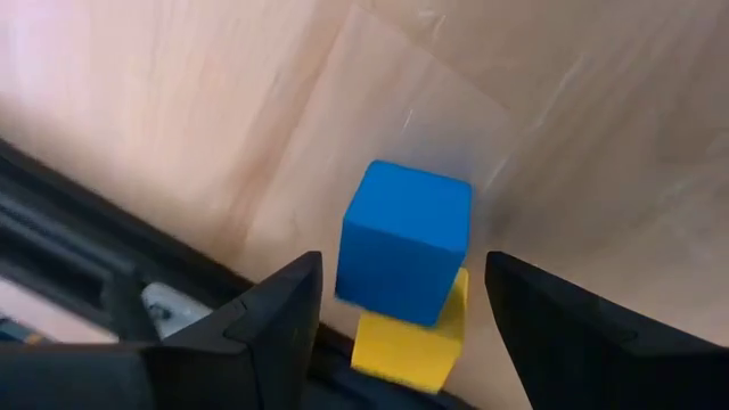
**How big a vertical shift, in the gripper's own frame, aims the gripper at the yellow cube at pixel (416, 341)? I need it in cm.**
You need 1 cm down.

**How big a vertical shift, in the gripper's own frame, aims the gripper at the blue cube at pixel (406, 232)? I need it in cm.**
You need 2 cm up.

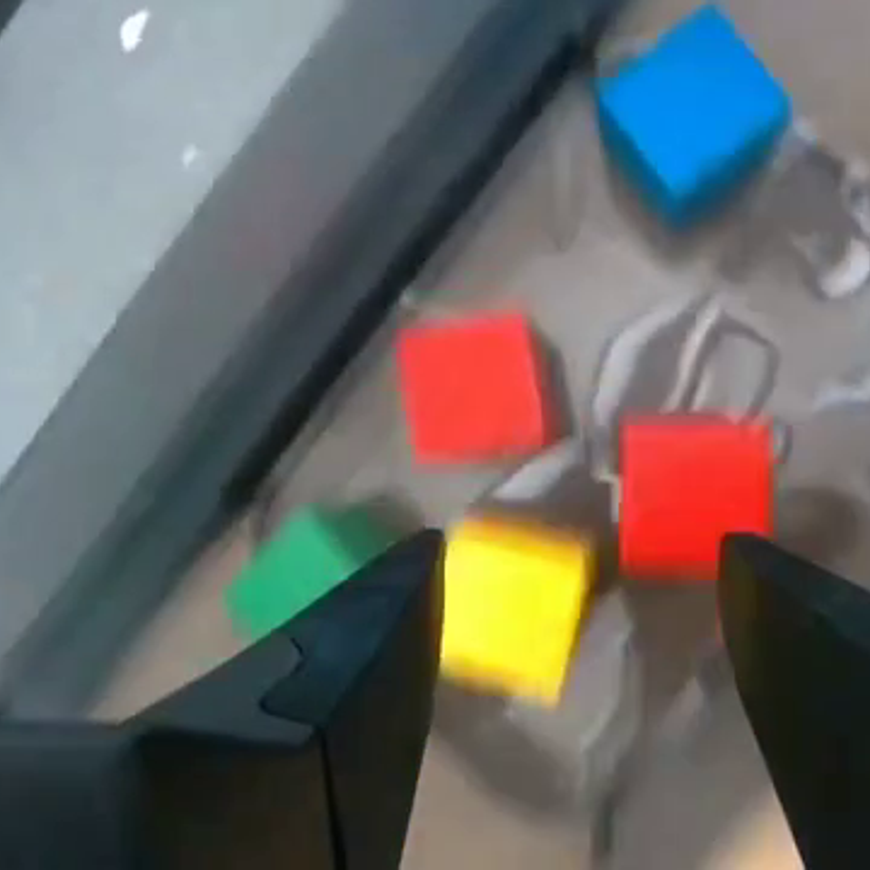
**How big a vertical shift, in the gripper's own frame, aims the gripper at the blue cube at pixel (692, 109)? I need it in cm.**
You need 6 cm up.

